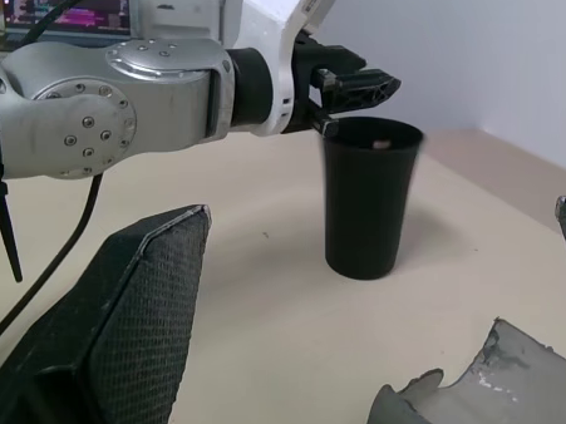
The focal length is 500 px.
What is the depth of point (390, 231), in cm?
39.9
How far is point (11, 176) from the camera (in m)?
0.23
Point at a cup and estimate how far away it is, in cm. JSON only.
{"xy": [354, 241], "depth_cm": 39.6}
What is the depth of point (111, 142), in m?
0.25
